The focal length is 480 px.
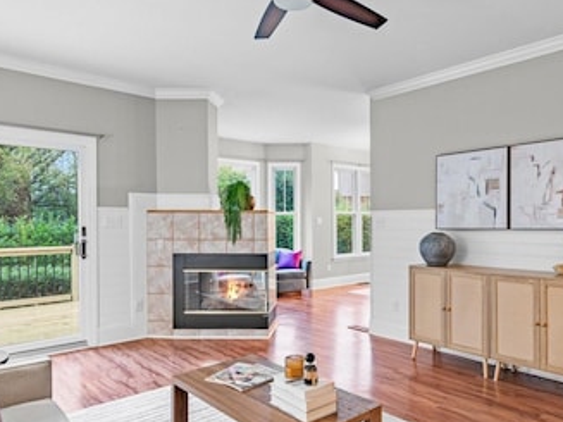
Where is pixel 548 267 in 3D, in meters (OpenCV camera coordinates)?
(2.16, 0.46, 3.60)

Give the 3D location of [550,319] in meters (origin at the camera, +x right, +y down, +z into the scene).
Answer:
(1.91, 0.77, 3.15)

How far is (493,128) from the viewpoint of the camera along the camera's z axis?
13.4 feet

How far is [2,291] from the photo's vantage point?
4.61 m

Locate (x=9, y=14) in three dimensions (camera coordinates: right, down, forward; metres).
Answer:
(-1.87, -1.35, 3.68)

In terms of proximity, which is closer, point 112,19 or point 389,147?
point 112,19

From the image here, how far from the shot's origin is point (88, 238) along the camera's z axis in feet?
16.4

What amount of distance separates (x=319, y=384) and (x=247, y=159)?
22.7ft

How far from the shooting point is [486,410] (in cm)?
293

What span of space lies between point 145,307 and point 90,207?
119 centimetres

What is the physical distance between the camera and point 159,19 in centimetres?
363

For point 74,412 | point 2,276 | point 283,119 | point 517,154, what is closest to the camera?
point 74,412

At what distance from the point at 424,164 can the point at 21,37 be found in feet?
11.8

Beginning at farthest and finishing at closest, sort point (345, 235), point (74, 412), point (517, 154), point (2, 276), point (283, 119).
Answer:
point (345, 235) → point (283, 119) → point (2, 276) → point (517, 154) → point (74, 412)

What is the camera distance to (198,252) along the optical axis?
17.6 ft

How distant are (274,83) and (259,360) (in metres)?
3.33

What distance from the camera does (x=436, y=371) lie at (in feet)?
12.4

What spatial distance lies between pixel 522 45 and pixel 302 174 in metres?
5.17

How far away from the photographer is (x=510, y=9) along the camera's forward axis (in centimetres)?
320

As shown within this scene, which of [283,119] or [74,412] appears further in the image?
[283,119]

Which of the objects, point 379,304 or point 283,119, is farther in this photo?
point 283,119

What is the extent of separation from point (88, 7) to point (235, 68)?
1.44 m

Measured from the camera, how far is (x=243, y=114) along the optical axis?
656 cm
